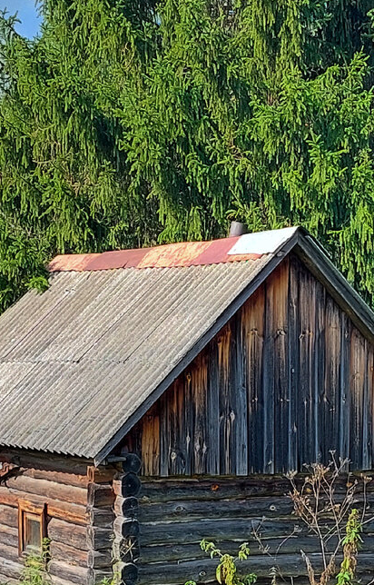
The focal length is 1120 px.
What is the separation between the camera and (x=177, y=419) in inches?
485

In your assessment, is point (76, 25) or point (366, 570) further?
point (76, 25)

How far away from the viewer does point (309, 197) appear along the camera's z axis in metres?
17.7

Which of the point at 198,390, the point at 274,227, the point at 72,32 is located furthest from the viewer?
the point at 72,32

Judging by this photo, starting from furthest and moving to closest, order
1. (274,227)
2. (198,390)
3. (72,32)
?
(72,32)
(274,227)
(198,390)

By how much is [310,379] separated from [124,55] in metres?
9.41

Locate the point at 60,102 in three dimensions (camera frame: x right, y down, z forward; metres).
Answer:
(-2.27, -3.40, 20.00)

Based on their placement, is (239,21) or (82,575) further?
(239,21)

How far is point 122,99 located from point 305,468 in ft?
28.9

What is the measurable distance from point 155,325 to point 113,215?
24.4 feet

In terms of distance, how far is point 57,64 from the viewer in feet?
66.9

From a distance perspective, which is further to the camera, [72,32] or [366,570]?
[72,32]

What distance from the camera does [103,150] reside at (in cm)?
2020

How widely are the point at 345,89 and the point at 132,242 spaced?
219 inches

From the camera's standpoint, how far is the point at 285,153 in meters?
18.4

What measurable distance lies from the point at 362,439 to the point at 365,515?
968mm

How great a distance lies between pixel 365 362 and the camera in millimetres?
13586

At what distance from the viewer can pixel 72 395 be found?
1326 centimetres

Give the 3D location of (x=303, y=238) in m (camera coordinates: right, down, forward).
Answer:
(1.35, -0.62, 12.87)

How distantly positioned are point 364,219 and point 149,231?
557 cm

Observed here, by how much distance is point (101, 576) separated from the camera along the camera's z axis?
40.1ft

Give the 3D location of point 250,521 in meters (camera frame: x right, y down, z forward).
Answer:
(0.74, 2.63, 12.86)

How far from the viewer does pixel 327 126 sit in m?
17.8
